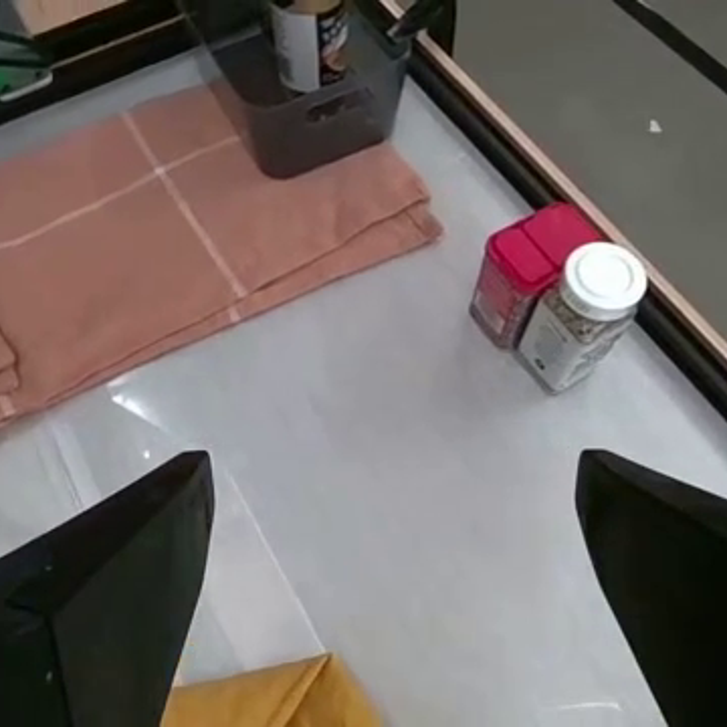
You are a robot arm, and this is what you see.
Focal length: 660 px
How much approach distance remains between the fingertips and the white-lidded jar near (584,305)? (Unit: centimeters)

25.5

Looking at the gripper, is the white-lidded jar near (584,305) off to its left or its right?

right

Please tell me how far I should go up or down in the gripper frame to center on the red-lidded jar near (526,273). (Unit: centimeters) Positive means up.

-3.1

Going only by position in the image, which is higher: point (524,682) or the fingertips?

the fingertips

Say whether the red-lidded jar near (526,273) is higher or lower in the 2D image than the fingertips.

higher

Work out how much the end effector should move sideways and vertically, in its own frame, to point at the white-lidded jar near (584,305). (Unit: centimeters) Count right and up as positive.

(12.4, -4.0)

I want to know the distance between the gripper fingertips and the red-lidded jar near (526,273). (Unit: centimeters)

31.3

